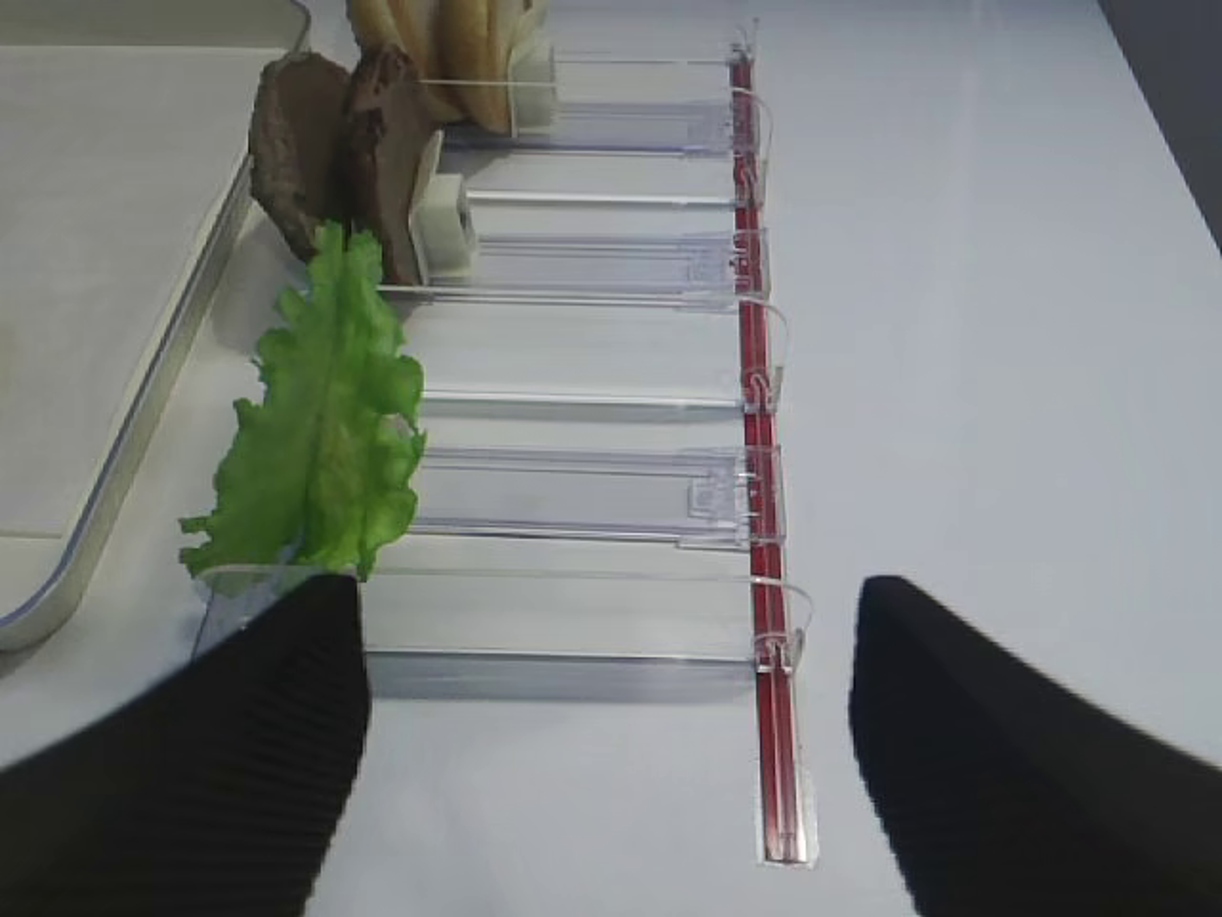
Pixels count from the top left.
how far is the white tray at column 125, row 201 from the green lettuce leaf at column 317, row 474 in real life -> 23.0 cm.
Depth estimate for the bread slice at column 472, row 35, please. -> 40.1 cm.
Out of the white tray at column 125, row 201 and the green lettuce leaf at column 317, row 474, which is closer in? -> The green lettuce leaf.
